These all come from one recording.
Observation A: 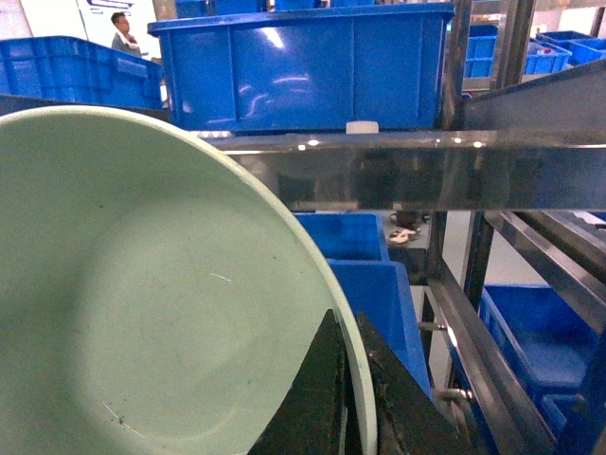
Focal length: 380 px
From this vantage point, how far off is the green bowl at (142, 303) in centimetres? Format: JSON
{"value_cm": 12}

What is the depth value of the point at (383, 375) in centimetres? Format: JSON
{"value_cm": 7}

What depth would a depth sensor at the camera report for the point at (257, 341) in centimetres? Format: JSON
{"value_cm": 11}

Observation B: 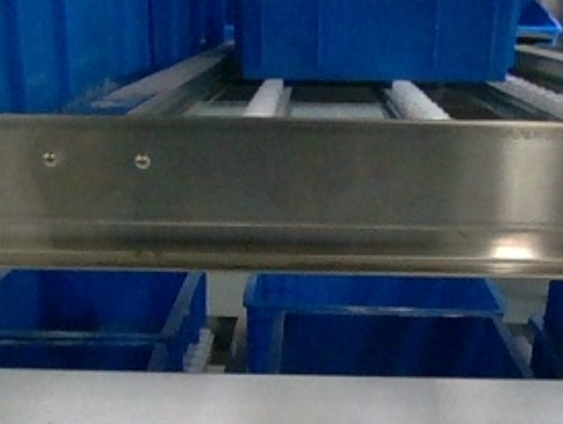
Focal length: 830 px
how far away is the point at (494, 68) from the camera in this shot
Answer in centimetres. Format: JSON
{"value_cm": 95}

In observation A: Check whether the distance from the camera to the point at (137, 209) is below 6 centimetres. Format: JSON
{"value": false}

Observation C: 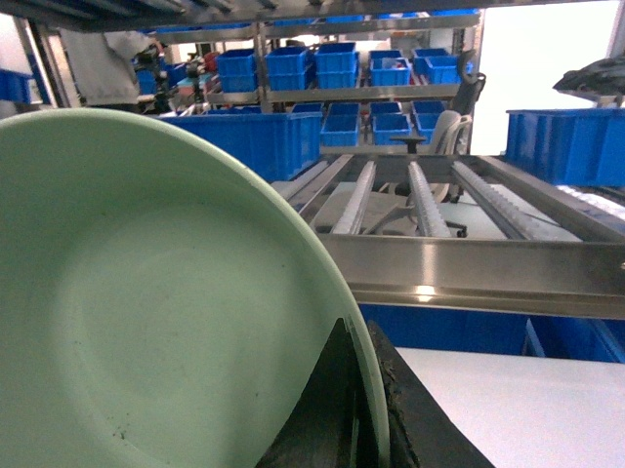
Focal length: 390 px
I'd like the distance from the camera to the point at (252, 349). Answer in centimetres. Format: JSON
{"value_cm": 12}

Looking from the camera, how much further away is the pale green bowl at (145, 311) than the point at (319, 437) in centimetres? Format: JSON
{"value_cm": 6}

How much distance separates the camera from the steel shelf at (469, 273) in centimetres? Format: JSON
{"value_cm": 52}

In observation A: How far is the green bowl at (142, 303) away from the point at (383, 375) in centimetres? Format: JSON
{"value_cm": 8}

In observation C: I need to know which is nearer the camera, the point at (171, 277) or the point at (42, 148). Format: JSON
{"value": "point at (42, 148)"}

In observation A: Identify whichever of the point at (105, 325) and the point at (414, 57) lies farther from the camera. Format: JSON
{"value": "point at (414, 57)"}

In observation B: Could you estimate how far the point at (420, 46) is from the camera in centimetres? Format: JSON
{"value_cm": 95}

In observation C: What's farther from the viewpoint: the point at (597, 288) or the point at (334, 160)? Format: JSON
{"value": "point at (334, 160)"}

